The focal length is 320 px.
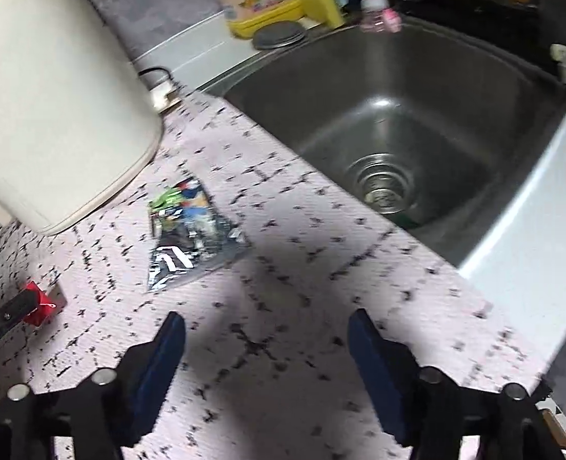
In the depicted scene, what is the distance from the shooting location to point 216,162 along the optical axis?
10.66 inches

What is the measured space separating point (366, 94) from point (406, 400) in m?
0.49

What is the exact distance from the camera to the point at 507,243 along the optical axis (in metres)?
0.17

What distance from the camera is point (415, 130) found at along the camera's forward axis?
0.46 metres

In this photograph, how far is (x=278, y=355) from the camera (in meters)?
0.17

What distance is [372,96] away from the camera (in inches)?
18.54

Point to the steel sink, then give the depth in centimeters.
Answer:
(367,51), 41.3 centimeters

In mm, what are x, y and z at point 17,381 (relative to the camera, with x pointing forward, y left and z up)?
(198, 257, -150)

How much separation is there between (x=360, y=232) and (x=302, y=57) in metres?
0.31

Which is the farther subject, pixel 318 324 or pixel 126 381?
pixel 318 324

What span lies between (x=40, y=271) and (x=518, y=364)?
424mm

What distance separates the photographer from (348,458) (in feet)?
0.43

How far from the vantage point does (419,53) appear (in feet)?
1.25

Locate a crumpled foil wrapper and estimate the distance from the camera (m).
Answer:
(187, 235), 0.212 m

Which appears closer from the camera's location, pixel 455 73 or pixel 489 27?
pixel 489 27

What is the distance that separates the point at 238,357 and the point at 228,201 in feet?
0.39

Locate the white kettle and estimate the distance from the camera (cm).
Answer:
[28,97], 17.4 cm

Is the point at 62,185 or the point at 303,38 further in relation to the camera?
the point at 303,38

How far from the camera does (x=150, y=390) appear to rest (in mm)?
76

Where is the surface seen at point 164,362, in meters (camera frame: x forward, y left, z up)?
(0.089, 0.037, -0.042)
